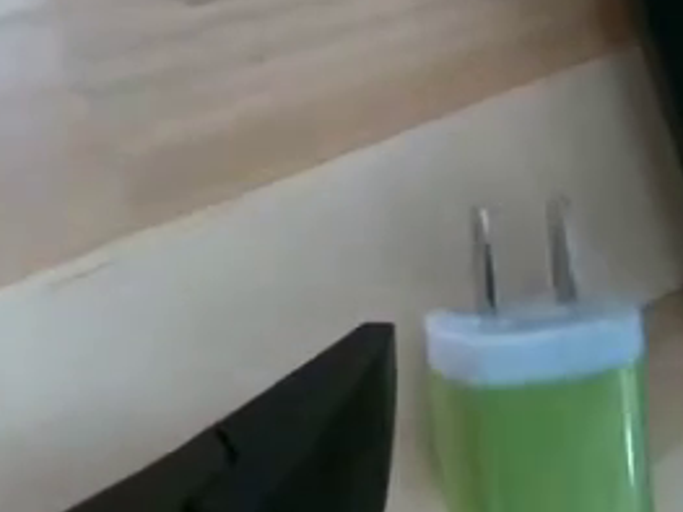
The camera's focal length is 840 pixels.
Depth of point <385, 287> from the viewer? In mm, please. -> 144
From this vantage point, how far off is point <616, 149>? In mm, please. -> 150
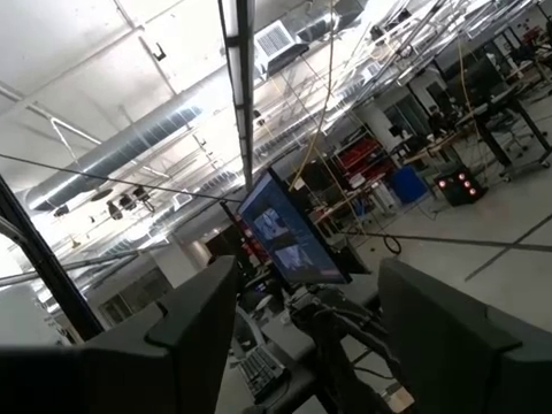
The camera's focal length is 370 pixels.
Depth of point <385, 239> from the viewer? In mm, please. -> 5784
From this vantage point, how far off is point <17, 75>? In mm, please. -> 2678
